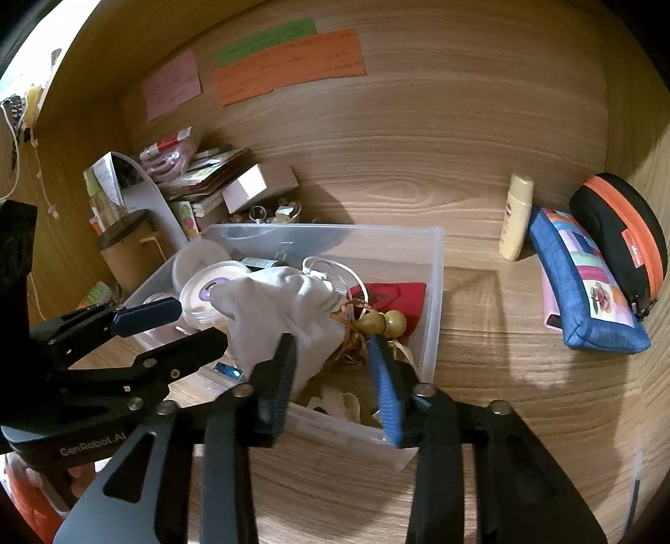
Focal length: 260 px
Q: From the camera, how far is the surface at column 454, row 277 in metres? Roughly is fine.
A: Estimated at 0.26 m.
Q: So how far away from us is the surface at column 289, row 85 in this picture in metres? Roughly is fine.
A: It's roughly 0.25 m from the lens.
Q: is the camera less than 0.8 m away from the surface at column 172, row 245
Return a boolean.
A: True
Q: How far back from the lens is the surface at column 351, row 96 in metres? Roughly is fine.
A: The depth is 0.25 m.
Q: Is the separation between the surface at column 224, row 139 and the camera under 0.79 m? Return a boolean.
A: True
